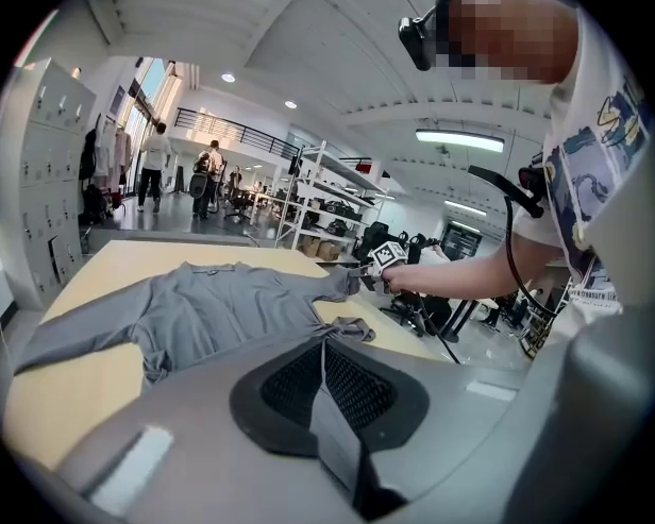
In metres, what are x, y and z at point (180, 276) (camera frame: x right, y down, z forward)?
(-0.421, 0.044, 0.356)

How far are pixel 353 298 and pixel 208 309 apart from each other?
1.655 ft

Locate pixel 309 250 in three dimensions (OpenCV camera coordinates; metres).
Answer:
(-0.305, -0.205, 2.765)

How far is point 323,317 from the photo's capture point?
461 millimetres

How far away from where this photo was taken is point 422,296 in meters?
1.651

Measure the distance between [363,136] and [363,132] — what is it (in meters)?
0.096

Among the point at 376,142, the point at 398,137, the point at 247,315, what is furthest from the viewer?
the point at 376,142

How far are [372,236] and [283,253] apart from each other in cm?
221.7

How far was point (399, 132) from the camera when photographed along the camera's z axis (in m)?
2.316

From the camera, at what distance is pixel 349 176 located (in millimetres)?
2897

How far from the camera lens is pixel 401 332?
0.509 metres

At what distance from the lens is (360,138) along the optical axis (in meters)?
2.852

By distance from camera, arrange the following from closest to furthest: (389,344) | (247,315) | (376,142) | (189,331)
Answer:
(189,331)
(247,315)
(389,344)
(376,142)

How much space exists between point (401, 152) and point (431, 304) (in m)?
3.318

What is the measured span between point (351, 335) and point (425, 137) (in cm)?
267.6

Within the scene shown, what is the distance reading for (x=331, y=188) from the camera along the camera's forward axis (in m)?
2.363

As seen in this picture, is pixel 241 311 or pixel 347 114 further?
pixel 347 114

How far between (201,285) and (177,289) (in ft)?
0.237

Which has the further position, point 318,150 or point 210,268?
point 318,150

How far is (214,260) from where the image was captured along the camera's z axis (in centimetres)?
53.7

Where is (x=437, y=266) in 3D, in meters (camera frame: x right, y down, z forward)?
(0.282, 0.011, 0.370)

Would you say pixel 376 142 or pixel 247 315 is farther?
pixel 376 142

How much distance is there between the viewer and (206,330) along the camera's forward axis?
26.0cm
